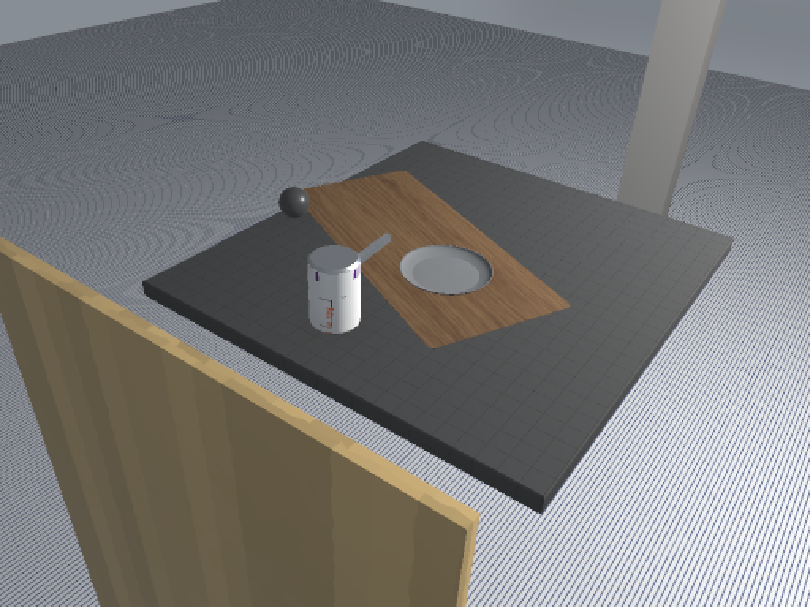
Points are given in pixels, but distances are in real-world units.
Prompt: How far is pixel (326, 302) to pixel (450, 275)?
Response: 25.6 cm

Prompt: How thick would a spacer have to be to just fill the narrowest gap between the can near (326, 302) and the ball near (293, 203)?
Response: 27.2 cm

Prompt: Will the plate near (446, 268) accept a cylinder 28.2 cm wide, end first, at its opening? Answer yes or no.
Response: No

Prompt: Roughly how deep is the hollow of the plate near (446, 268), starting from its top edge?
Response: 1.1 cm

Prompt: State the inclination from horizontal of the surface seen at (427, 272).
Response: 0 deg

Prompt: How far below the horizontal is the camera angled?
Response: 35 deg

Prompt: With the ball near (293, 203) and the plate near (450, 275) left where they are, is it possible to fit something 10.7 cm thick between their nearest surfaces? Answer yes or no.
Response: Yes

